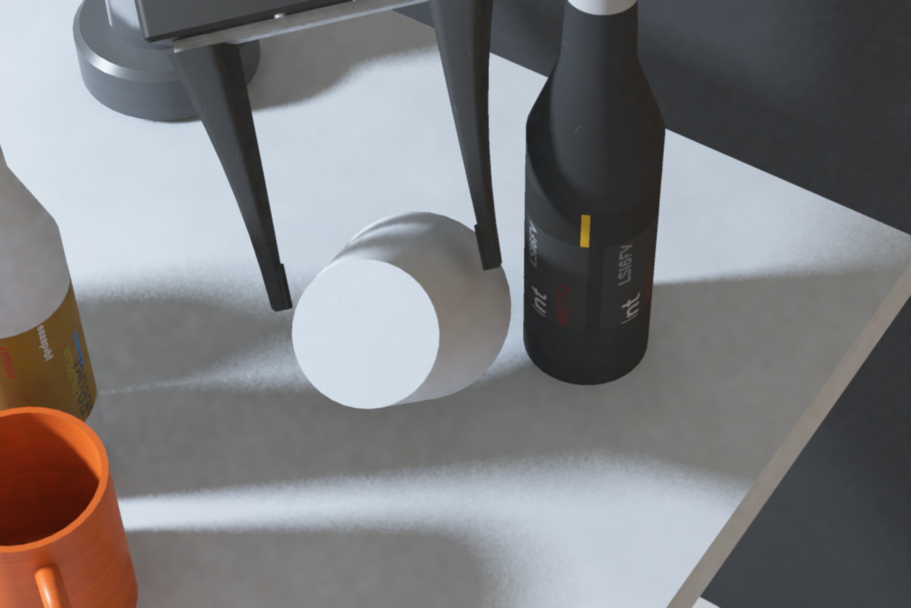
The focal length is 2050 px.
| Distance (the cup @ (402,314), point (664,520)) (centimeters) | 17.6 |
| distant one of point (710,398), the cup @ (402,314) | point (710,398) |
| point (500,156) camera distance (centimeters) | 106.4 |
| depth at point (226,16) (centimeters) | 84.9 |
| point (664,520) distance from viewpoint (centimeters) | 91.0 |
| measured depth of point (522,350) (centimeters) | 97.7 |
